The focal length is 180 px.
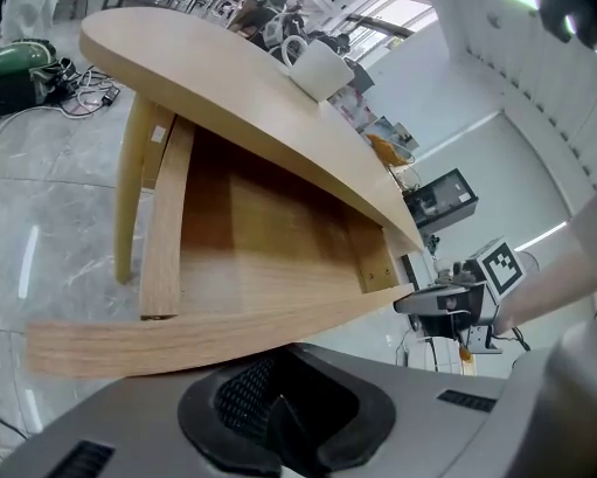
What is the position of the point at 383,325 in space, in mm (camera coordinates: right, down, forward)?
(647, 634, 1164)

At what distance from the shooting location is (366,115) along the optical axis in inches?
104.70

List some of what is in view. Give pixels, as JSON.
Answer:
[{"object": "white mug", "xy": [316, 73]}]

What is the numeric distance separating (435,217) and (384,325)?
46.39 inches

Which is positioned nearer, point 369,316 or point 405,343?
point 369,316

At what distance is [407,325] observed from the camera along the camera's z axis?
5.000 feet

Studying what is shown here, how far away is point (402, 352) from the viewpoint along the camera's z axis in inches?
47.96

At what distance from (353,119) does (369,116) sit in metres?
0.311

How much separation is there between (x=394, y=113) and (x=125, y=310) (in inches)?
155.29

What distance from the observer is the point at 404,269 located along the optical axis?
2272 millimetres

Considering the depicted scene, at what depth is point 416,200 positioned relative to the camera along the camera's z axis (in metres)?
1.701

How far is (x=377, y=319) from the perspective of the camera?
3.705ft

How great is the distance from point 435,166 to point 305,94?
2.998 m

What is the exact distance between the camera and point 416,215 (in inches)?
66.30

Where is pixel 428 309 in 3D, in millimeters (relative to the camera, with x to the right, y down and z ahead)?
(183, 95, 207)

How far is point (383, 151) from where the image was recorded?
70.97 inches
